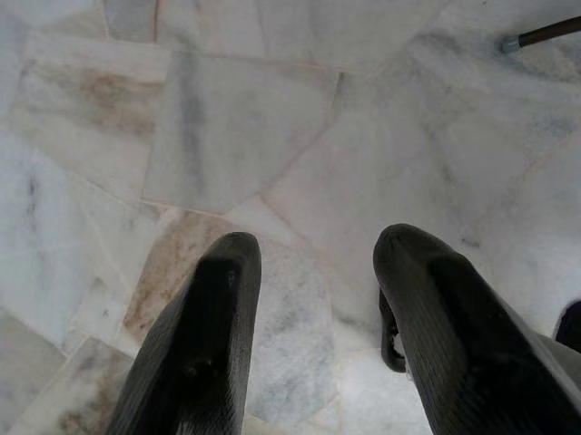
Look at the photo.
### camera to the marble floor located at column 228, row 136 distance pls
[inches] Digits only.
29.3

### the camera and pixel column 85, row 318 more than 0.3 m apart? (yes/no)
yes

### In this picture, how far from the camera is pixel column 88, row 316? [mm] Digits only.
769

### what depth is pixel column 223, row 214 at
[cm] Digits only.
73.5

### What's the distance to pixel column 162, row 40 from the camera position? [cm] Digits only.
79.7

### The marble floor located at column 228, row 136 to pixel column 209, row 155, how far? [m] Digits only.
0.055

